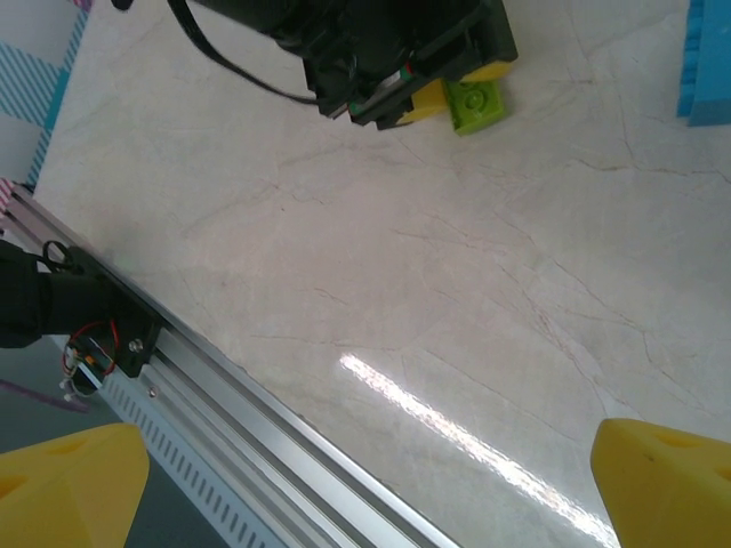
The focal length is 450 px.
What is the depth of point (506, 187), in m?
0.275
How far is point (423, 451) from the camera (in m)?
0.286
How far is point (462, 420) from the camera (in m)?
0.275
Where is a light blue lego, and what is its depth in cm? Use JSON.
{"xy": [704, 103], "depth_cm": 20.3}
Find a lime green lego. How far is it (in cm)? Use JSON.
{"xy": [475, 102], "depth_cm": 27.2}
